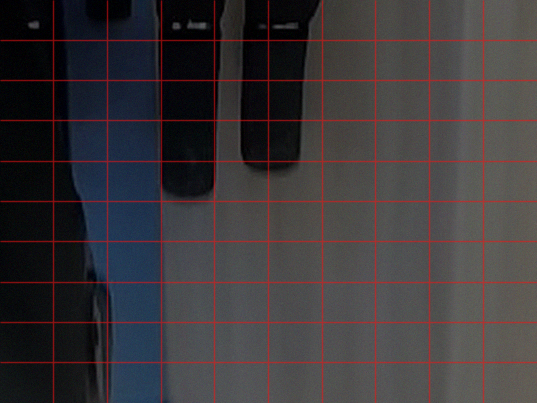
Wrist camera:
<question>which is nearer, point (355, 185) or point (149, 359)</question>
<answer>Point (355, 185).</answer>
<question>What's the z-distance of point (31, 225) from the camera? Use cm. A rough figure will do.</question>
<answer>7 cm.</answer>
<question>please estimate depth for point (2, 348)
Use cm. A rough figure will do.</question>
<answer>7 cm.</answer>
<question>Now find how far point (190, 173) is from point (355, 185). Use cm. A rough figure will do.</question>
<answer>4 cm.</answer>
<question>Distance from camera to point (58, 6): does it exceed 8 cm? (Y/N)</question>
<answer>Y.</answer>
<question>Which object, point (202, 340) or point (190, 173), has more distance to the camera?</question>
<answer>Point (202, 340).</answer>
